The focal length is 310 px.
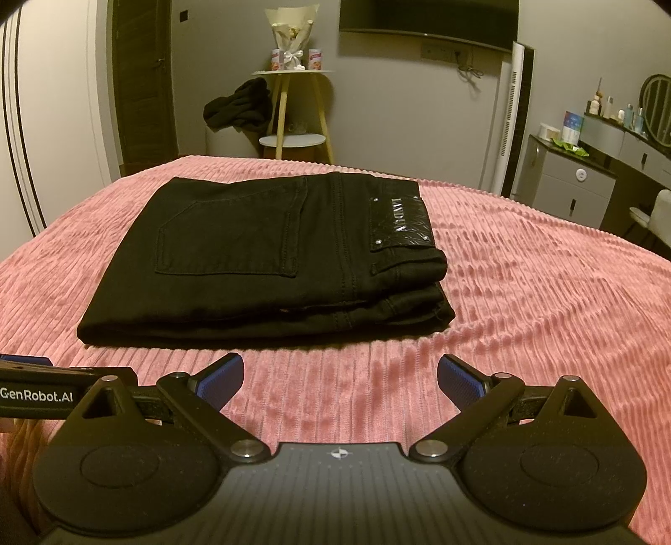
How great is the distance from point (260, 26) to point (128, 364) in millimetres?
2259

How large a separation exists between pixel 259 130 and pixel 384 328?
1825 millimetres

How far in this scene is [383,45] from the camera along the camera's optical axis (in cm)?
143.3

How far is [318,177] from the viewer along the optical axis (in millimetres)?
369

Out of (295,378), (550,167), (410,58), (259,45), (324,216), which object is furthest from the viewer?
(259,45)

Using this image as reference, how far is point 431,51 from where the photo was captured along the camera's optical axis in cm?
136.5

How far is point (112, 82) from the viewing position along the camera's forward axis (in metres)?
2.02

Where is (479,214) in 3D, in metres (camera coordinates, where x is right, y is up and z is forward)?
(0.214, 0.107, 0.443)

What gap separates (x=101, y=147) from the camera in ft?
3.48

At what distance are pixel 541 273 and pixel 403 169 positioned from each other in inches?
65.08

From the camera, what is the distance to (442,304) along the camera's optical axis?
255 millimetres

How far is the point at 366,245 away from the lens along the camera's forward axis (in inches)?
11.21

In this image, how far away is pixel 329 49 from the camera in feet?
5.06

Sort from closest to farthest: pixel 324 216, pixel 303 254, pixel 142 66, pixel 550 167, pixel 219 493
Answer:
1. pixel 219 493
2. pixel 303 254
3. pixel 324 216
4. pixel 550 167
5. pixel 142 66

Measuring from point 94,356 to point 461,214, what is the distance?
19.75 inches

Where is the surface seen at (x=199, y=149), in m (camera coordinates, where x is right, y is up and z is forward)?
(-1.178, 1.120, 2.277)

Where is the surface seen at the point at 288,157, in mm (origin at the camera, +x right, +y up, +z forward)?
(-308, 746, 1739)

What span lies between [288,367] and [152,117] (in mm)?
2989

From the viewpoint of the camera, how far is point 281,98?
144.1 centimetres

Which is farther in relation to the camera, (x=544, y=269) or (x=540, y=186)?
(x=540, y=186)

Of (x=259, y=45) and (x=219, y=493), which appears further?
(x=259, y=45)

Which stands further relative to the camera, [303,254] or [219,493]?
[303,254]

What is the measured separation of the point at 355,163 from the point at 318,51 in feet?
2.54
